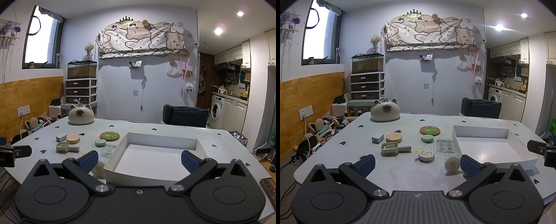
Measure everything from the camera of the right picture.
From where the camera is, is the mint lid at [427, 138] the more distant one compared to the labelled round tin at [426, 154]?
yes
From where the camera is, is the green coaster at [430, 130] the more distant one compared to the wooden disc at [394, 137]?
yes
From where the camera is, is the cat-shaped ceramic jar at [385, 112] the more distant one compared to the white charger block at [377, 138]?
yes
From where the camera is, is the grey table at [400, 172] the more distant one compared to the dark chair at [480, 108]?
no
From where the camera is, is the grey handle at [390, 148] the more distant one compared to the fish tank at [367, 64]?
no
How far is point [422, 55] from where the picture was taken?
roughly 121.9 cm
